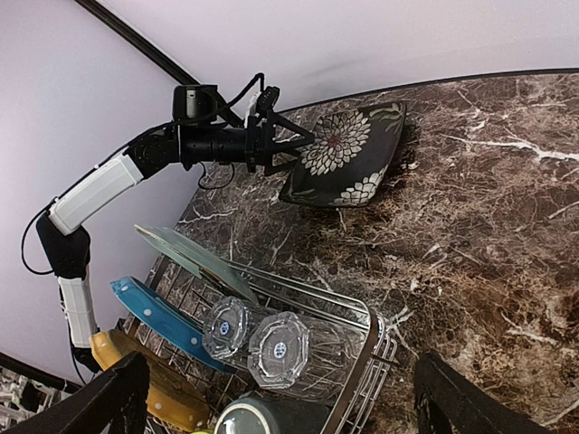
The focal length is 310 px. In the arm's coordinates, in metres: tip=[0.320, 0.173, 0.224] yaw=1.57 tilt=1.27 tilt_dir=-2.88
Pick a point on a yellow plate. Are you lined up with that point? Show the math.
Yellow plate: at (174, 401)
Where the gripper would land, going straight down: (441, 401)
Offset right in the picture ≈ -0.246 m
Offset up in the picture ≈ 0.016 m
Picture right, in the arm's axes = (cos(yaw), sin(yaw)) = (cos(1.57), sin(1.57)) = (0.001, 1.000)
Picture up, in the arm's axes = (-sin(yaw), cos(yaw)) = (-1.000, 0.001)
Move = offset right · picture right + offset up · picture up = -0.246 · (0.001, 1.000) + 0.016 · (-1.000, 0.001) = (-0.016, -0.246) m
New position = tip + move = (0.320, 0.173) + (-0.016, -0.246) = (0.304, -0.073) m
Distance to move = √((-0.016)² + (-0.246)²) = 0.247 m
Lined up (within 0.02 m)? 0.247 ≥ 0.02, so no
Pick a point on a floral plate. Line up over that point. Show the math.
Floral plate: at (338, 171)
Where the gripper would land, going straight down: (441, 401)
Offset right in the picture ≈ -0.061 m
Offset up in the picture ≈ 0.342 m
Picture right, in the arm's axes = (cos(yaw), sin(yaw)) = (cos(1.57), sin(1.57)) = (0.001, 1.000)
Picture up, in the arm's axes = (-sin(yaw), cos(yaw)) = (-1.000, 0.001)
Move = offset right · picture right + offset up · picture up = -0.061 · (0.001, 1.000) + 0.342 · (-1.000, 0.001) = (-0.342, -0.061) m
New position = tip + move = (0.320, 0.173) + (-0.342, -0.061) = (-0.022, 0.112) m
Distance to move = √((-0.342)² + (-0.061)²) = 0.347 m
Lined up before moving (within 0.02 m)? 0.347 ≥ 0.02, so no
